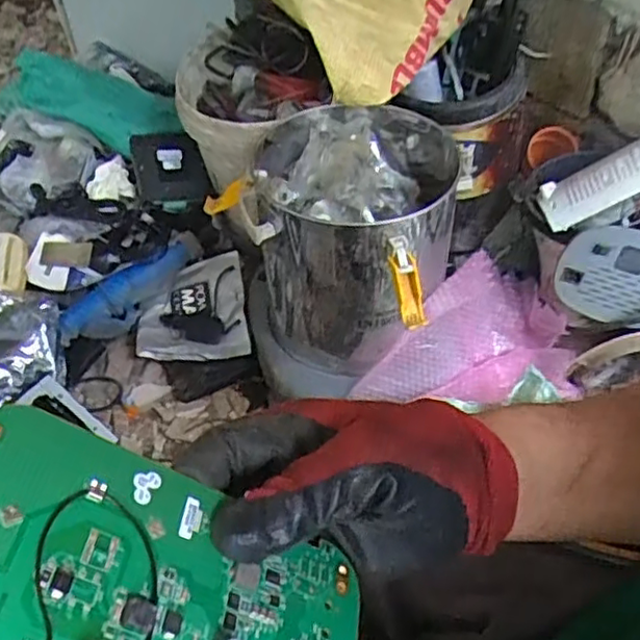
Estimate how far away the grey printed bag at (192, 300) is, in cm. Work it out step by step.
Endpoints: (135, 337), (250, 337)
Physical size ≈ 20.0 cm
Size in pixels = 250 - 135 = 115 px
Focal length ≈ 670 px
Distance = focal length * physical size / size in pixels = 670 * 20.0 / 115 = 116.5 cm
